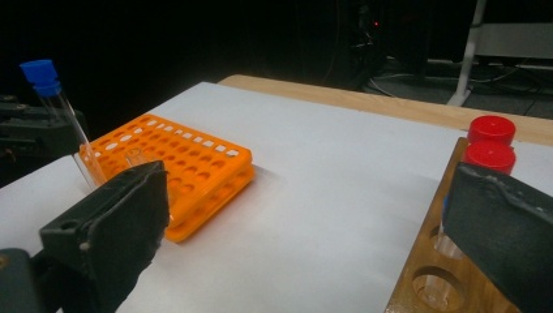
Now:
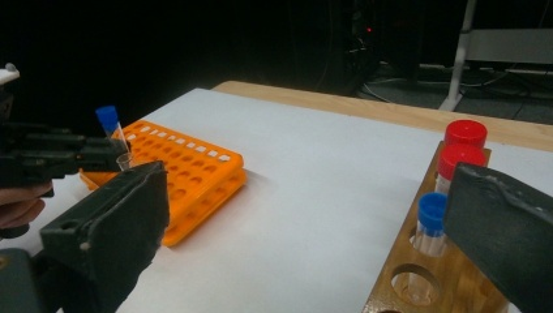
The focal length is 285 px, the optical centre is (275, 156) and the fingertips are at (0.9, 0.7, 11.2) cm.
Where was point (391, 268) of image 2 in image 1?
[412, 270]
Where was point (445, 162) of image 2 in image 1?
[471, 160]
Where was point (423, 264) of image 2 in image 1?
[445, 266]
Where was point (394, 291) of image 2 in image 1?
[416, 294]
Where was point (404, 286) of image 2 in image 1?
[420, 287]
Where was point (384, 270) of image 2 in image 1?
[404, 272]
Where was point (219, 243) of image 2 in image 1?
[227, 239]
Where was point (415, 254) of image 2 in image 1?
[436, 256]
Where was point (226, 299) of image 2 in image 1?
[234, 297]
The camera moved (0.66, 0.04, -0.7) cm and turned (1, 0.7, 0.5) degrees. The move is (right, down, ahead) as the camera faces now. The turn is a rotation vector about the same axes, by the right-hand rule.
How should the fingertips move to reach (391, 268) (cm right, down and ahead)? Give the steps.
In image 1: (412, 270)
Lens distortion: small
Without the rotation = (412, 270) rotated by (-1, -0.7, -0.5) degrees = (410, 274)
Disparity in x = 410 − 391 = 19 px
Pixels from centre = 410 − 275 = 135 px
Depth = (focal length × move right − pixels from centre × move ahead) ÷ disparity = (285 × 0.66 − 135 × (-0.7)) ÷ 19 = (188.1 − (-94.5)) ÷ 19 = 282.6 ÷ 19 = 14.9 cm
Right of the camera = (x − centre x) × depth ÷ focal length = (391 − 275) × 14.9 ÷ 285 = 6.1 cm
Down from the camera = (y − centre y) × depth ÷ focal length = (268 − 156) × 14.9 ÷ 285 = 5.9 cm
From the fingertips = (right, down, depth) − fingertips = (6.1, 5.9, 14.9) − (0.9, 0.7, 11.2) = (5.2, 5.2, 3.7) cm
Would closing now pinch that exact spot? no
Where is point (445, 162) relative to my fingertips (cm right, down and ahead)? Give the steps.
In image 1: (471, 160)
Lens distortion: small
Without the rotation = (471, 160) rotated by (-1, -0.7, -0.5) degrees = (466, 163)
Disparity in x = 466 − 445 = 21 px
Pixels from centre = 466 − 275 = 191 px
Depth = (focal length × move right − pixels from centre × move ahead) ÷ disparity = (285 × 0.66 − 191 × (-0.7)) ÷ 21 = (188.1 − (-133.7)) ÷ 21 = 321.8 ÷ 21 = 15.3 cm
Right of the camera = (x − centre x) × depth ÷ focal length = (445 − 275) × 15.3 ÷ 285 = 9.1 cm
Down from the camera = (y − centre y) × depth ÷ focal length = (162 − 156) × 15.3 ÷ 285 = 0.3 cm
From the fingertips = (right, down, depth) − fingertips = (9.1, 0.3, 15.3) − (0.9, 0.7, 11.2) = (8.2, -0.4, 4.1) cm
Would closing now pinch that exact spot? no
